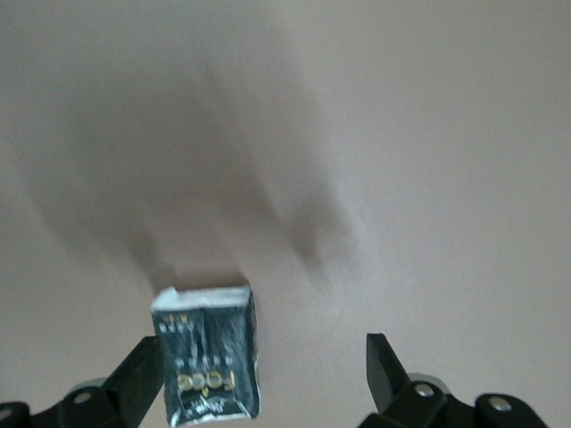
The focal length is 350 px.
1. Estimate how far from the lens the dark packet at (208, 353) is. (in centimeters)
17.9 centimeters
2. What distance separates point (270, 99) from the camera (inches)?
7.3 inches
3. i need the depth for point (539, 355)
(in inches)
9.0 inches
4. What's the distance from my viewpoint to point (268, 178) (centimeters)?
19.3 centimeters
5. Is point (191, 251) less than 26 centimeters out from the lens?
yes
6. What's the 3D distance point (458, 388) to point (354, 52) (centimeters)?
22.2 centimeters
